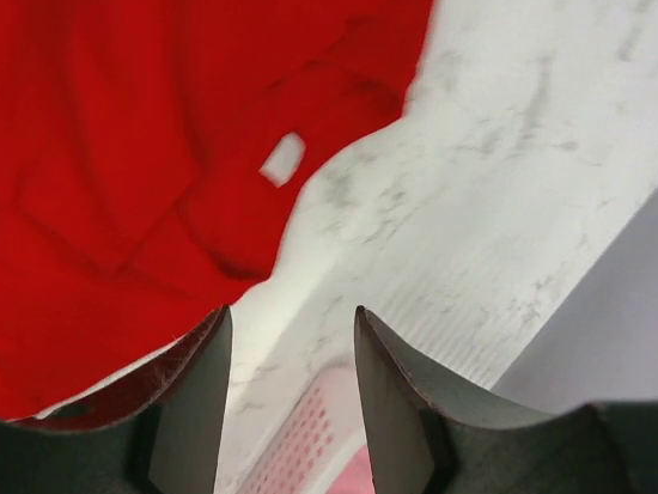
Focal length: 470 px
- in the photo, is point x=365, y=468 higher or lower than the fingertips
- Lower.
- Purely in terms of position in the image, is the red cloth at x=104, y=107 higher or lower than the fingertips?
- Higher.
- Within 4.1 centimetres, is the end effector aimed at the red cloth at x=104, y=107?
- No.
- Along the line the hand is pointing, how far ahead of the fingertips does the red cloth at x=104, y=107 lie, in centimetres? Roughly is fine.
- About 13 centimetres.
